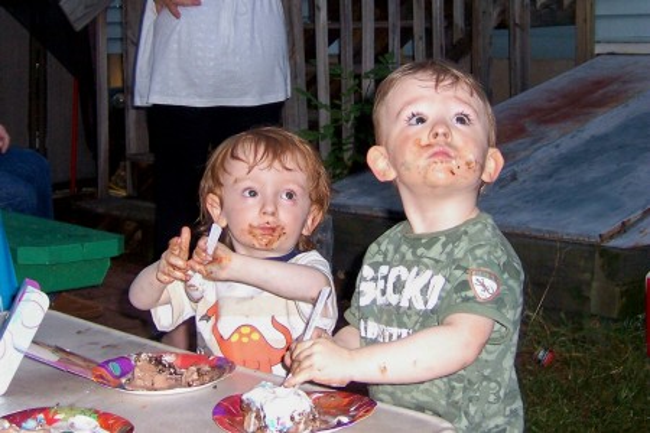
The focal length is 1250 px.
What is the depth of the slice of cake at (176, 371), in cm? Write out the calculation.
Endpoints: (131, 371), (229, 371)
Actual size ~ 15.7 cm
Apparent size = 229 - 131 = 98 px
Depth = focal length * actual size / apparent size = 1250 * 15.7 / 98 = 200.3 cm
